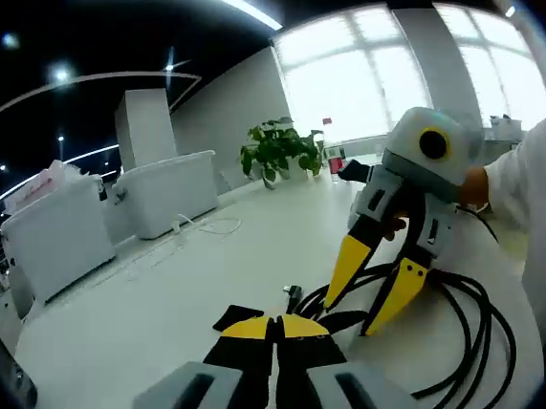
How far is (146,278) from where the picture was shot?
31.1cm

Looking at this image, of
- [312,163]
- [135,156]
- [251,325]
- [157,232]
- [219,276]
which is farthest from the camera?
[135,156]

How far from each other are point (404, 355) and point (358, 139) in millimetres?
2416

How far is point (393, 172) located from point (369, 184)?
3.0cm

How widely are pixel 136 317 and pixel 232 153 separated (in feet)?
10.437

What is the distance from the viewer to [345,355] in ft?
0.336

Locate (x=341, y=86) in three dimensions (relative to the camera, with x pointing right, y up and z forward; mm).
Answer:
(814, 1436, 2026)

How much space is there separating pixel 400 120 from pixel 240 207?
623 mm

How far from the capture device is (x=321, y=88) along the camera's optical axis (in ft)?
7.100

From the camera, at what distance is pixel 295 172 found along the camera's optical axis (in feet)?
3.044

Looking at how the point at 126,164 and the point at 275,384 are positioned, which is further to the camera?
the point at 126,164

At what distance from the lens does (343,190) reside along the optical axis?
54.7 centimetres

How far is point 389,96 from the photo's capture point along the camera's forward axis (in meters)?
1.765

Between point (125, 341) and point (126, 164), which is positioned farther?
point (126, 164)

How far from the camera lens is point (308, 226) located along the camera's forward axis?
36.0cm

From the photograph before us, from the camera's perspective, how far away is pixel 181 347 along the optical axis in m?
0.139

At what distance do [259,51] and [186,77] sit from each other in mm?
1417

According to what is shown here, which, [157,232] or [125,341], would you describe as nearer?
[125,341]

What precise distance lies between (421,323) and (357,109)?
8.007ft

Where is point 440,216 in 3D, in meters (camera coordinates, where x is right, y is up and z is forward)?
(0.134, -0.007, 0.120)

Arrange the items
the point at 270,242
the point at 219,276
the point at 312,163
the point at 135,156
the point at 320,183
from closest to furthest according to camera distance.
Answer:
the point at 219,276, the point at 270,242, the point at 320,183, the point at 312,163, the point at 135,156

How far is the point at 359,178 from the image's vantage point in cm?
18.0

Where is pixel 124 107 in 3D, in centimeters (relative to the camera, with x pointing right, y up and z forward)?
(-219.3, 148.5, 212.8)
